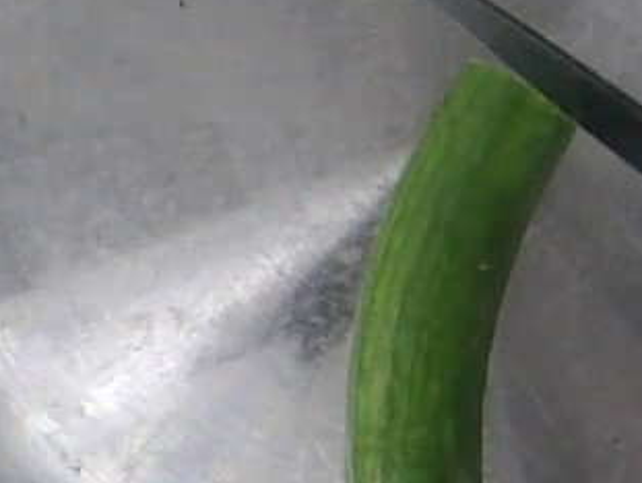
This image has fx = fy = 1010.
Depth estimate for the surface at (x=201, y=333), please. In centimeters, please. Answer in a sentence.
The surface at (x=201, y=333) lies at roughly 18.4 cm from the camera.

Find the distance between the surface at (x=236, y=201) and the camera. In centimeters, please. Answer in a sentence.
Looking through the camera, the surface at (x=236, y=201) is about 18.5 cm away.

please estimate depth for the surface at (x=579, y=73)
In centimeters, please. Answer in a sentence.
From the lens, the surface at (x=579, y=73) is about 18.2 cm away.

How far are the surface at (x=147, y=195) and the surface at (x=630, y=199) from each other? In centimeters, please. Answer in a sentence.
The surface at (x=630, y=199) lies at a distance from the surface at (x=147, y=195) of about 8.8 cm.

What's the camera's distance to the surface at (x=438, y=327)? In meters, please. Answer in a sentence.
Relative to the camera, the surface at (x=438, y=327) sits at a depth of 0.159 m.

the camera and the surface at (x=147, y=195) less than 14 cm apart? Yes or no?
no

